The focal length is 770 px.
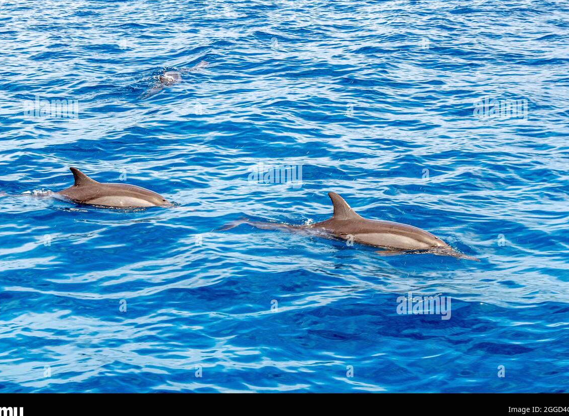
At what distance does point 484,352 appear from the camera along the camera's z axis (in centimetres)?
1142

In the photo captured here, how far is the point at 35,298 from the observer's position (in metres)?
13.0

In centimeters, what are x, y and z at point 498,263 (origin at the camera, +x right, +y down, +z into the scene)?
(397, 103, 1434)

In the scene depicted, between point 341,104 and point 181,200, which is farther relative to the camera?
point 341,104

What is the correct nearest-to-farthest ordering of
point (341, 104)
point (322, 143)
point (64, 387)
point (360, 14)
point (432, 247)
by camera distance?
1. point (64, 387)
2. point (432, 247)
3. point (322, 143)
4. point (341, 104)
5. point (360, 14)

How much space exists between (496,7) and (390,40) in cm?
864

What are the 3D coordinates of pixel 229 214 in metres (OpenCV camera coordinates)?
(-1.19, 0.14, 16.72)

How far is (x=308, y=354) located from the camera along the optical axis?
11.4 metres

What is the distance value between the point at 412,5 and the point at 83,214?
28993 millimetres

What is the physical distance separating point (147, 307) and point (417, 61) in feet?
69.1

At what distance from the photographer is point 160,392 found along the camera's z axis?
1025 cm

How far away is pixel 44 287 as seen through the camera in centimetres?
1340

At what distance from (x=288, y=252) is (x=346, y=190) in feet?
12.8

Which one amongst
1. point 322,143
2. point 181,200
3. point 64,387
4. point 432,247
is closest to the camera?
point 64,387

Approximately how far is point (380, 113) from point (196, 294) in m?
13.0

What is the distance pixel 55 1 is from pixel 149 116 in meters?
23.0

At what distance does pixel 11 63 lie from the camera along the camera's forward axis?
30.8 m

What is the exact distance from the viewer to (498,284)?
44.2 ft

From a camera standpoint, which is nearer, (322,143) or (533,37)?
(322,143)

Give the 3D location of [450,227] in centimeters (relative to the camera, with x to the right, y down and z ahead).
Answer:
(345, 40, 1604)

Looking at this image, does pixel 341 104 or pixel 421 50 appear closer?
pixel 341 104

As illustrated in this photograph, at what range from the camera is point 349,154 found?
20.8 m

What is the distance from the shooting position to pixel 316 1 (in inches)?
1690
